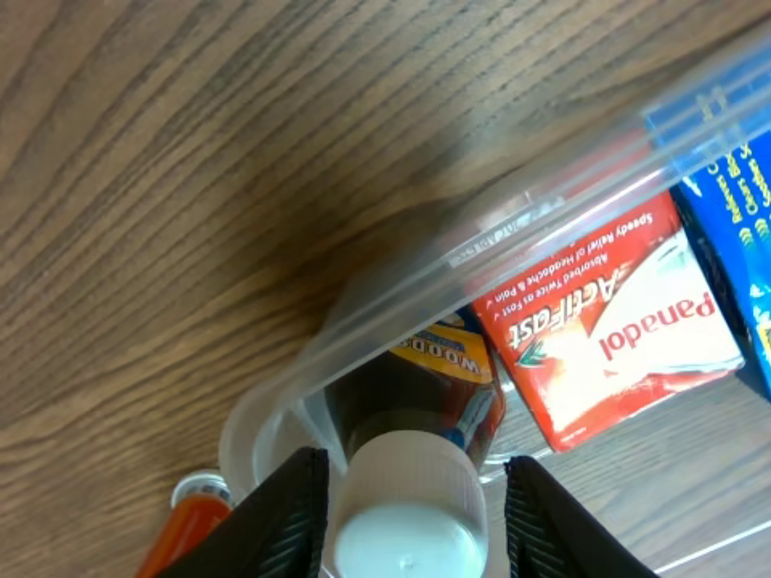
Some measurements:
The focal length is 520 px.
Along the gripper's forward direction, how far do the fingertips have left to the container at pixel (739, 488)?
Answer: 10.2 centimetres
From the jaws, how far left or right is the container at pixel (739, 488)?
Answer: right by 14.9 centimetres
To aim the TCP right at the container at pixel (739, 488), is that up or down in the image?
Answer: down
